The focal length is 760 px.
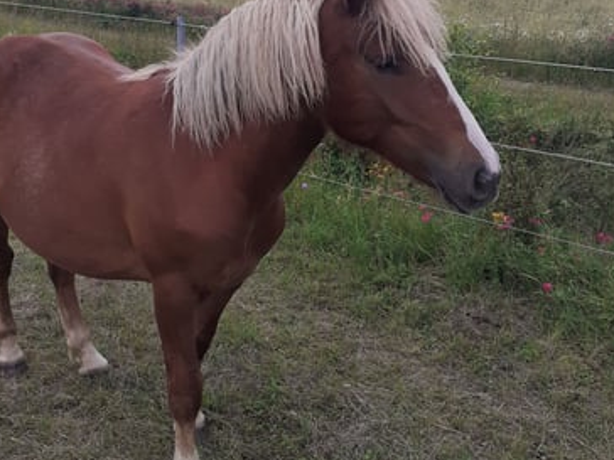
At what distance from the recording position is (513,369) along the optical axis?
3.65 m

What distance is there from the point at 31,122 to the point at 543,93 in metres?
3.67

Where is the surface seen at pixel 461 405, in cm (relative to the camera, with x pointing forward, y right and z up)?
(343, 67, -75)

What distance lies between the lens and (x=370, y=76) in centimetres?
217

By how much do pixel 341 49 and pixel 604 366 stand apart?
225cm

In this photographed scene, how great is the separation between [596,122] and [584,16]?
15.9 feet

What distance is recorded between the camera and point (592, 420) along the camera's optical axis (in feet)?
10.9

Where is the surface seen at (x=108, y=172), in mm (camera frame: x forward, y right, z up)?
(2614, -694, 203)

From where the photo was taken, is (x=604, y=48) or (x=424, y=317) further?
(x=604, y=48)

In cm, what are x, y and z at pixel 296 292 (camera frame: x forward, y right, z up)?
(428, -6, -34)

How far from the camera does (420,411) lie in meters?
3.38

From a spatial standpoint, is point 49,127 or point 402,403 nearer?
point 49,127

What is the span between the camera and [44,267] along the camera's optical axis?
4529 millimetres

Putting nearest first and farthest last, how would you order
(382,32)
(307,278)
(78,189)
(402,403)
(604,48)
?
(382,32) < (78,189) < (402,403) < (307,278) < (604,48)

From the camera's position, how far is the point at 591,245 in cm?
413

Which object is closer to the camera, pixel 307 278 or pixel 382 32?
pixel 382 32

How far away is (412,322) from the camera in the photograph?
399 centimetres

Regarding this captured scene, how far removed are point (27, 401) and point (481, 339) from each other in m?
2.14

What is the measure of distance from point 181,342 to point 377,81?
1.12 m

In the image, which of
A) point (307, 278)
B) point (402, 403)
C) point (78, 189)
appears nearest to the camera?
point (78, 189)

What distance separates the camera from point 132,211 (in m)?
2.55

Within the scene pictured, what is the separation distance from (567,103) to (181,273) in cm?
343

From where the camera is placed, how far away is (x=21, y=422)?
322 centimetres
